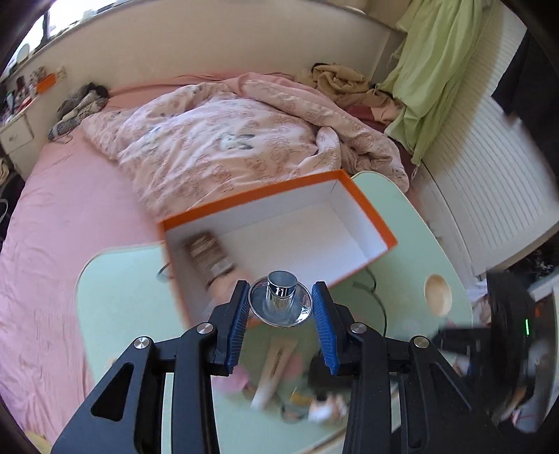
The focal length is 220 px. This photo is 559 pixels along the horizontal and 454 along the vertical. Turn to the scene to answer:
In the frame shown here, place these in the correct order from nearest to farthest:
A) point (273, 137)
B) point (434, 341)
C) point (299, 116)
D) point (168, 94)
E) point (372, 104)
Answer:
point (434, 341) → point (273, 137) → point (299, 116) → point (168, 94) → point (372, 104)

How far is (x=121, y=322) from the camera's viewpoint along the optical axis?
0.189 meters

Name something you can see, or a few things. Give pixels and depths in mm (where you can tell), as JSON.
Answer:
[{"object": "glass bottle", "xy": [280, 302]}, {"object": "orange box", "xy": [370, 210], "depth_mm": 253}]

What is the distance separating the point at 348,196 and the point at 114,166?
0.750 m

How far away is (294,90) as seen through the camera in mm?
403

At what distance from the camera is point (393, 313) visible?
0.834ft

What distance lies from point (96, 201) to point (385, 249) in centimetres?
75.4

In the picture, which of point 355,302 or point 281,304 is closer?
point 281,304

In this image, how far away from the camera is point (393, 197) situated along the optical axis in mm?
370

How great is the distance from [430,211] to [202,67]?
129.4 cm

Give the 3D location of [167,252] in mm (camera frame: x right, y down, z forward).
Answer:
(-110, 19, 191)

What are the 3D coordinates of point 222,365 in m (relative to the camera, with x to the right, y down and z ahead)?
(-0.019, 0.044, 0.060)

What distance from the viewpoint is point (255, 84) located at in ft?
1.307

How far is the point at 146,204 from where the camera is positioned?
42.0 cm

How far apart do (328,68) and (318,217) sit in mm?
934

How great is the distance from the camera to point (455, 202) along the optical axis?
1.955ft

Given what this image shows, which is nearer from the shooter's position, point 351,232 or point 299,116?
point 351,232

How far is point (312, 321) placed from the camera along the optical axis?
9.28 inches
